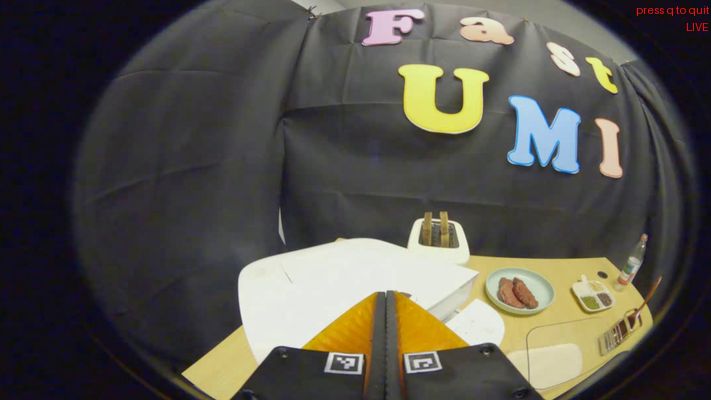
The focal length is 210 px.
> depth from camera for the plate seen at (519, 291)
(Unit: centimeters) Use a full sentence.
Seen from the camera, the plate seen at (519, 291) lies at a depth of 36.2 cm.
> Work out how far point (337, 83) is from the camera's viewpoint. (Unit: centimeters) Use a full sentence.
The estimated depth of point (337, 83) from the camera is 77.1 cm.
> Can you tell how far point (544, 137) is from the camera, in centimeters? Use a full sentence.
Point (544, 137) appears at a camera distance of 51.0 cm.
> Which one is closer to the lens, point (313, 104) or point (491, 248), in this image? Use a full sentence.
When point (313, 104) and point (491, 248) are compared by distance to the camera, the closer is point (491, 248).
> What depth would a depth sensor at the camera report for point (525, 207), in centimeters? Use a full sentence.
Point (525, 207) sits 59.2 cm from the camera.
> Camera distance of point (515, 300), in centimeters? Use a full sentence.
The distance from the camera to point (515, 300) is 34.7 cm.
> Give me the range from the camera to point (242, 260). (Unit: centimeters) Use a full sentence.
The camera depth at point (242, 260) is 77.7 cm.
